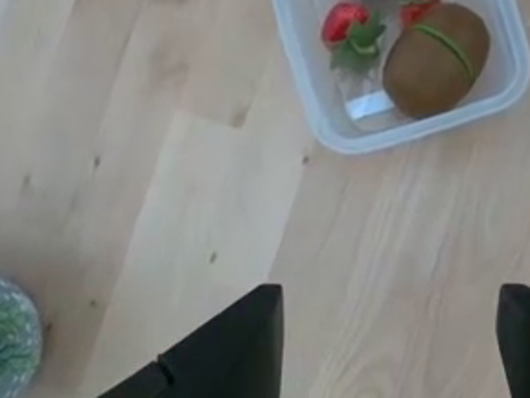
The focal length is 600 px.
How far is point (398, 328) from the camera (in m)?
0.36
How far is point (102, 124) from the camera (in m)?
0.39
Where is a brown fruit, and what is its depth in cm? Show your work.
Location: (437, 59)
Edge pixels: (396, 102), (479, 19)
Apparent size = sqrt((479 - 396)^2 + (102 - 19)^2) = 117 px
Actual size: about 6.3 cm
Distance from the camera = focal length * actual size / apparent size = 600 * 6.3 / 117 = 32.3 cm
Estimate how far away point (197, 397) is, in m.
0.07
